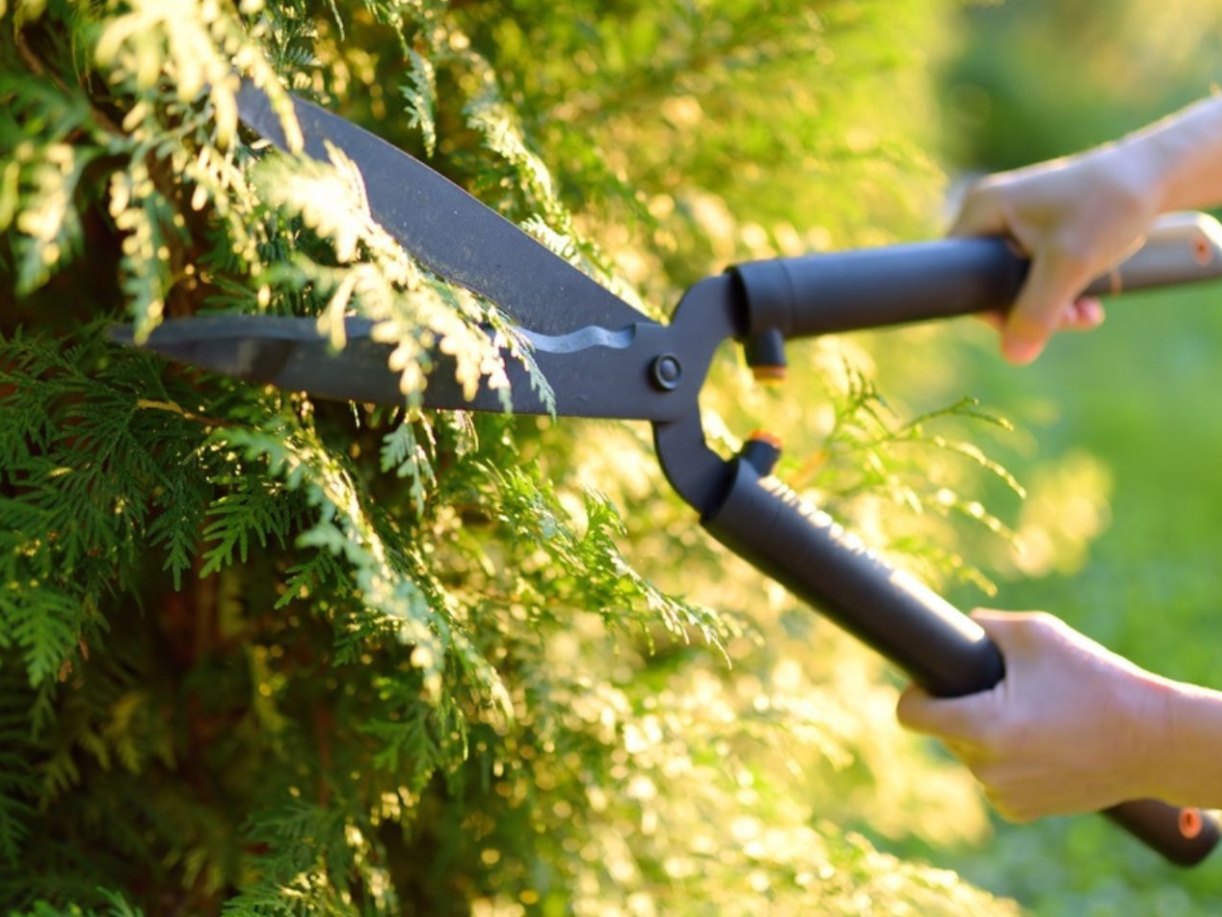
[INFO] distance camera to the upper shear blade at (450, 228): 78 centimetres
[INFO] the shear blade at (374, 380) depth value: 74 centimetres
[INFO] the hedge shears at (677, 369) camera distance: 87 centimetres
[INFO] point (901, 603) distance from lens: 88 centimetres
